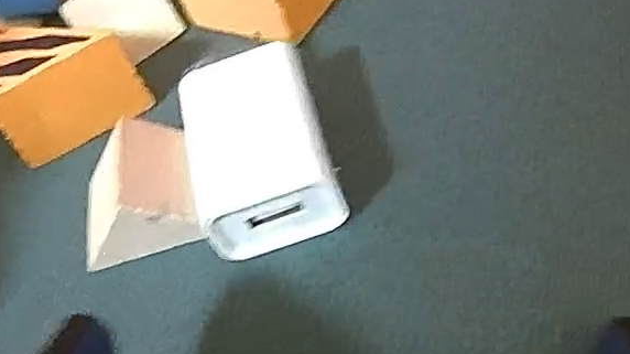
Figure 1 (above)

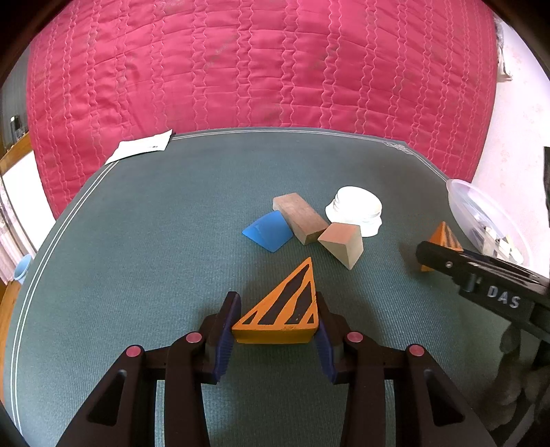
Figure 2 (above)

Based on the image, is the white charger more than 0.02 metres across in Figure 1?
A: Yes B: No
A
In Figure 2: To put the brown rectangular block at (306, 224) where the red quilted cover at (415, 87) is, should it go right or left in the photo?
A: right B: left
A
